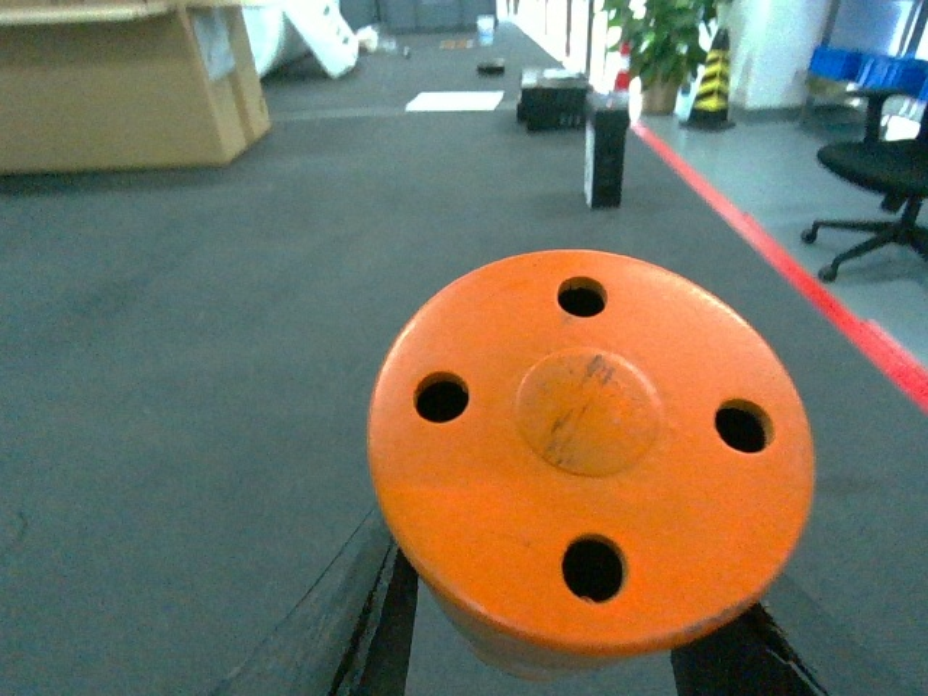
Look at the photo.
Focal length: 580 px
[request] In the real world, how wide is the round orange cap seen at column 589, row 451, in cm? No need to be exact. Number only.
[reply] 5
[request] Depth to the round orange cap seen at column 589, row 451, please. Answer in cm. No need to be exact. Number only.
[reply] 6
